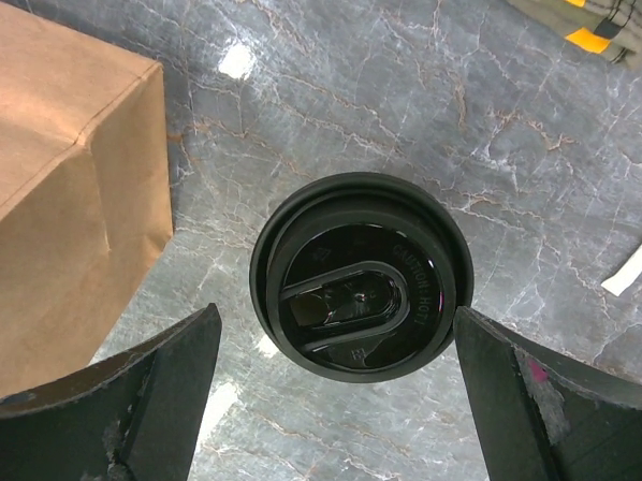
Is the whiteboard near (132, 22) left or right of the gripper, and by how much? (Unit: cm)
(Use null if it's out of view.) null
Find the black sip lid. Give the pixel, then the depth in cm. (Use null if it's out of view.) (360, 274), 15 cm
